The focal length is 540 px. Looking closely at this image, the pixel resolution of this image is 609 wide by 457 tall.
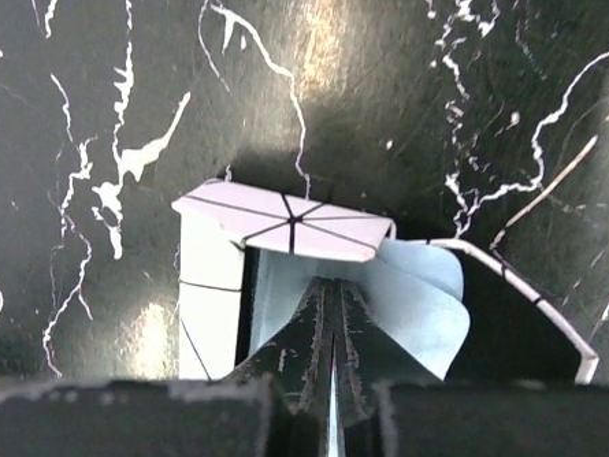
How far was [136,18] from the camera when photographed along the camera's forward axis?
0.141m

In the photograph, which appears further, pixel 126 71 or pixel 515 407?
pixel 126 71

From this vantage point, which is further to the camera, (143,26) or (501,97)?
(143,26)

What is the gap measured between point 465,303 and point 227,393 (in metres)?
0.118

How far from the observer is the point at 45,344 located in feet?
0.693

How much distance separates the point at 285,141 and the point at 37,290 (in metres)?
0.118

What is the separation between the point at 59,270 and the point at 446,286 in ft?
0.435

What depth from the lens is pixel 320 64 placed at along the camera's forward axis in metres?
0.129

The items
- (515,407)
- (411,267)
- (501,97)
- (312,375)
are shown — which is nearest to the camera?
(515,407)

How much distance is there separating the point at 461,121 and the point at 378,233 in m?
0.034

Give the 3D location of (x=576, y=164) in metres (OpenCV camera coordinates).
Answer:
(0.062, -0.015, 0.118)

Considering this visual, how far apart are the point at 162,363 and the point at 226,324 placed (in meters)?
0.061

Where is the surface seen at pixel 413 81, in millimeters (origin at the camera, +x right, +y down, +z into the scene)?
(26, -34, 123)

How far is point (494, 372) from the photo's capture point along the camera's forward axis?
148 millimetres

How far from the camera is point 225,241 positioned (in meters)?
0.135

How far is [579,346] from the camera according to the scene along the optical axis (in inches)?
5.35

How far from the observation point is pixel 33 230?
187 mm

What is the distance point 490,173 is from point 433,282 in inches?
1.30

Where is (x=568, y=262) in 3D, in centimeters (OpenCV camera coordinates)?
(6.5, 0.8, 12.8)

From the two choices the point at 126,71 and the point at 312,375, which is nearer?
the point at 312,375

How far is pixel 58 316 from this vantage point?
0.662ft

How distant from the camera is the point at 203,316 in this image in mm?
147

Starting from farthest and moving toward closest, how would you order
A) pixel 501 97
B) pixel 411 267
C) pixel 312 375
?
pixel 411 267
pixel 501 97
pixel 312 375
